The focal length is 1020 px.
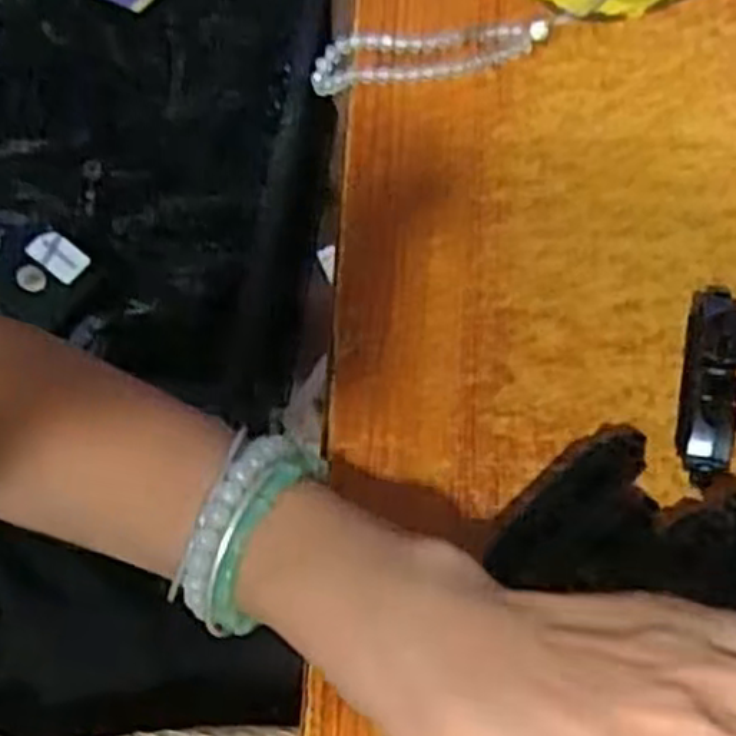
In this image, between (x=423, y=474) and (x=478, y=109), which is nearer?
(x=423, y=474)

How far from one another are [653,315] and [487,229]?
77mm

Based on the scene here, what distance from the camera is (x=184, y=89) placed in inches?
37.64

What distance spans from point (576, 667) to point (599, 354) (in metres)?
0.17

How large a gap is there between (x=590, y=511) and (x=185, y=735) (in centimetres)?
18.0

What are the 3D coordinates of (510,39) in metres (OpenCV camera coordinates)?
(0.066, -0.153, 0.485)

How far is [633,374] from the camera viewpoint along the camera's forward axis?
0.40 meters

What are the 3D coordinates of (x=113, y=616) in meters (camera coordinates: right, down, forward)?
(-0.115, 0.113, 0.455)

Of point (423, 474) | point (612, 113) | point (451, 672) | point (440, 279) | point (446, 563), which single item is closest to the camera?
point (451, 672)

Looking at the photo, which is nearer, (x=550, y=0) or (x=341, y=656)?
(x=341, y=656)

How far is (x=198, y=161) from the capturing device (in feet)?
2.95

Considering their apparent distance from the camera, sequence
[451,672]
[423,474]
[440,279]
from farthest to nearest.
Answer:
[440,279]
[423,474]
[451,672]

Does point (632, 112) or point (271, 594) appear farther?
point (632, 112)

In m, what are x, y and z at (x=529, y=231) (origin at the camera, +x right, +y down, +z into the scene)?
(0.068, -0.058, 0.436)

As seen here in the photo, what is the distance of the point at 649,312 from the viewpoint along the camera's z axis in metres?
0.42

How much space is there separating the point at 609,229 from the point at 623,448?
0.11 m

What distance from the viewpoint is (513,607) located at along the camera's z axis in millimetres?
275

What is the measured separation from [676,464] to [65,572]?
0.28 m

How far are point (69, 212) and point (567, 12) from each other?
0.51 metres

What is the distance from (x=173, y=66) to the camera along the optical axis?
0.97m

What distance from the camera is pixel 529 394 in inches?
15.71

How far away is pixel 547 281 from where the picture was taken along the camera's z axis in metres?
0.42

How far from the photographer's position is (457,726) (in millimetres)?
260
